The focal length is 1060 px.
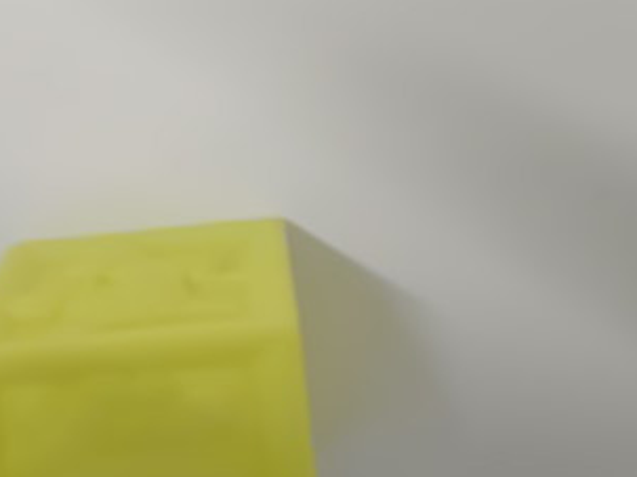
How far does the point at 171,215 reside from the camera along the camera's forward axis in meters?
0.21

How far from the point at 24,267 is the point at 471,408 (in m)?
0.10

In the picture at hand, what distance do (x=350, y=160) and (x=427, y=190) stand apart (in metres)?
0.02

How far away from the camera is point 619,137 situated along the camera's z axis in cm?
20.9

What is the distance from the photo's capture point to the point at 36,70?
0.20 metres

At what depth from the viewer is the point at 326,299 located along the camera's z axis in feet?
0.70

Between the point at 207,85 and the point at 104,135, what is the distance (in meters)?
0.02

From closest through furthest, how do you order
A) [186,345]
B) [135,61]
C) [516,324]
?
[186,345] < [135,61] < [516,324]

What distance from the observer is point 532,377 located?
0.730 ft

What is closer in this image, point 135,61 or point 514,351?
point 135,61

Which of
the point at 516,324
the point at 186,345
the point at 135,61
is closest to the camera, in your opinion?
the point at 186,345

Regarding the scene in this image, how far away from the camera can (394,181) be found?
0.681 feet

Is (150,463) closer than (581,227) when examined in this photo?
Yes

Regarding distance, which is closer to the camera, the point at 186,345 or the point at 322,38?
the point at 186,345

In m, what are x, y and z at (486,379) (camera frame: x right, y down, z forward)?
(0.034, 0.029, 0.222)

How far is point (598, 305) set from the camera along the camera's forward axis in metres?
0.22

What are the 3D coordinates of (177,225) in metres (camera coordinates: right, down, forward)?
(-0.028, -0.002, 0.207)

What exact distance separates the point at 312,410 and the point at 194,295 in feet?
0.18

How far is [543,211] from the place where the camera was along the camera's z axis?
0.695ft

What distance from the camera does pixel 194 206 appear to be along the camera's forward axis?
0.675 ft

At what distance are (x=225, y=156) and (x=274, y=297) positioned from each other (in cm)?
4.3

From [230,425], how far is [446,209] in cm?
6.9

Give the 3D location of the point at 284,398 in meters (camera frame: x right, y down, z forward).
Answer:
(-0.005, 0.024, 0.162)
